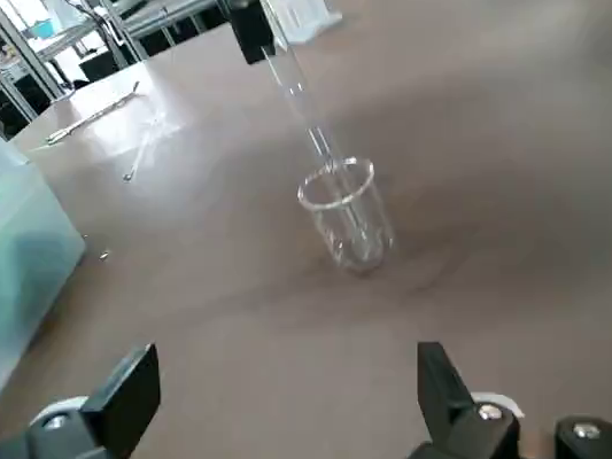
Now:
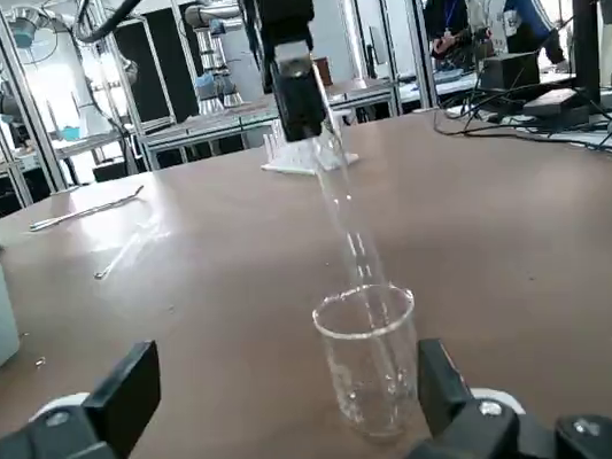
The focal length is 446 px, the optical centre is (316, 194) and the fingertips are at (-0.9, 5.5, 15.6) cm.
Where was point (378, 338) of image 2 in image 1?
[346, 206]
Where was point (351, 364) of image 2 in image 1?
[333, 225]
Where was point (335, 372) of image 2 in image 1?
[323, 232]
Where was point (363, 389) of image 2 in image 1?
[344, 242]
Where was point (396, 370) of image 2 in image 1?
[359, 227]
